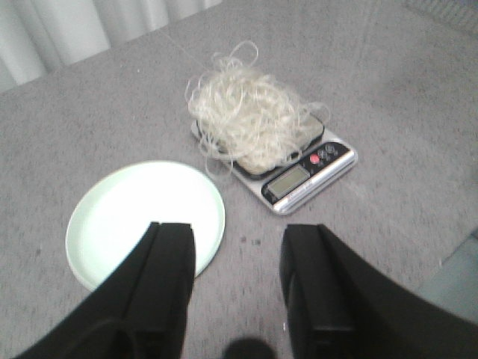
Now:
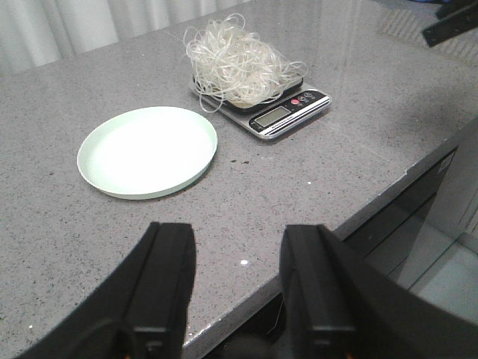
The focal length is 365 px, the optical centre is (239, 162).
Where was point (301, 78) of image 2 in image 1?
[322, 126]
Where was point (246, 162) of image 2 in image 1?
[258, 243]
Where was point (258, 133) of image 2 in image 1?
[272, 207]
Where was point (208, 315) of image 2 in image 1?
out of view
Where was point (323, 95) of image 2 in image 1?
[347, 149]
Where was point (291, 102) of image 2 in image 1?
[310, 159]
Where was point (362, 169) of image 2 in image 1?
[391, 259]
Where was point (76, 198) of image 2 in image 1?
[67, 291]
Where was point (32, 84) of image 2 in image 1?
[14, 113]
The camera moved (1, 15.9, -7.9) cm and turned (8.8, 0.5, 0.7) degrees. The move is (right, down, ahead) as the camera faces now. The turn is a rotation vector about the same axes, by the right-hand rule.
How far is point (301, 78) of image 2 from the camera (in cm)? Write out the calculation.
Same point in image 1: (322, 126)
Lens distortion: small
Without the rotation = (322, 126) rotated by (-8.8, -0.5, -0.7) degrees = (318, 181)
Shift in y = 181 - 78 = 103 px
Pixels from centre = 181 - 162 = 19 px
Depth = (focal length × move down - pixels from centre × move ahead) / shift = (365 × 15.9 - 19 × (-7.9)) / 103 = (5803.5 - (-150.1)) / 103 = 5953.6 / 103 = 57.8 cm
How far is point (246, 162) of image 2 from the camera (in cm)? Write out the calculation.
Same point in image 1: (258, 243)
Lens distortion: small
Without the rotation = (258, 243) rotated by (-8.8, -0.5, -0.7) degrees = (257, 304)
Shift in y = 304 - 162 = 142 px
Pixels from centre = 304 - 162 = 142 px
Depth = (focal length × move down - pixels from centre × move ahead) / shift = (365 × 15.9 - 142 × (-7.9)) / 142 = (5803.5 - (-1121.8)) / 142 = 6925.3 / 142 = 48.8 cm
